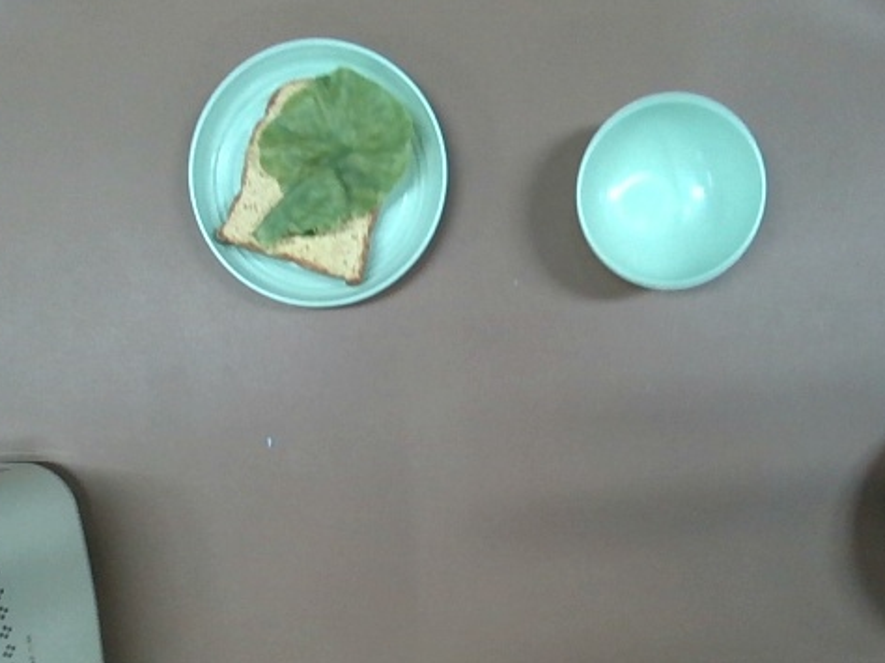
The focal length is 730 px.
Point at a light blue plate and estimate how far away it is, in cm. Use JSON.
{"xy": [409, 217], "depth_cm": 56.8}
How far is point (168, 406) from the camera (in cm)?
59.9
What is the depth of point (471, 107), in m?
0.56
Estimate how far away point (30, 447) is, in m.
0.61
